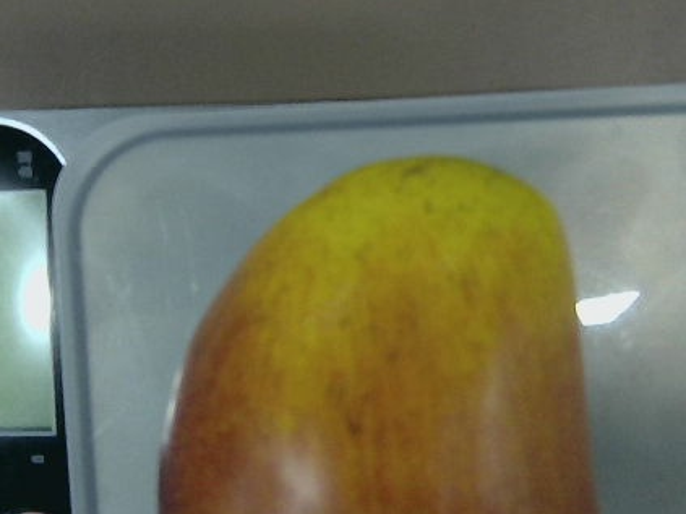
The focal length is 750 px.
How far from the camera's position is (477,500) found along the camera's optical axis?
0.107m

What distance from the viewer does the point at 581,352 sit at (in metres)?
0.141

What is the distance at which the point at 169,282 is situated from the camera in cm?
15.0

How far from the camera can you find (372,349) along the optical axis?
112mm

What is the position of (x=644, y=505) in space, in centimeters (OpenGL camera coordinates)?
(6.0, -5.0, -15.4)

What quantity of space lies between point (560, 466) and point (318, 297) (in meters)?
0.046

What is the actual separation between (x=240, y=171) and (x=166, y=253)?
0.022 meters

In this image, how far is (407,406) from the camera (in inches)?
4.28

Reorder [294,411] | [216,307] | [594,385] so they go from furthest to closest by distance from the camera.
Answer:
[594,385] → [216,307] → [294,411]

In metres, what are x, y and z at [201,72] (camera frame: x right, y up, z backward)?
(-0.035, 0.046, -0.183)

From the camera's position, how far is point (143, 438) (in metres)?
0.153

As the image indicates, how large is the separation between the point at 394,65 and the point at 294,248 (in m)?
0.077

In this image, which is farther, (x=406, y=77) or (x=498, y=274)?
(x=406, y=77)

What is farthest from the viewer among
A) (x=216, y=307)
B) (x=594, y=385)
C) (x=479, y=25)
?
(x=479, y=25)

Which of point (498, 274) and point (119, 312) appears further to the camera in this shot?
point (119, 312)

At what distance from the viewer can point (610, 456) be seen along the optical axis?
0.153m

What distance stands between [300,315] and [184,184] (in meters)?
0.047

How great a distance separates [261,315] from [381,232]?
0.024 meters

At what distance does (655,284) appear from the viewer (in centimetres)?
15.1

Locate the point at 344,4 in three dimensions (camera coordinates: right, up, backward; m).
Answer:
(0.000, 0.062, -0.183)

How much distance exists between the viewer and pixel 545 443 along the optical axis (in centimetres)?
11.8

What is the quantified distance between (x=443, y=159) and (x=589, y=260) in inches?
1.42
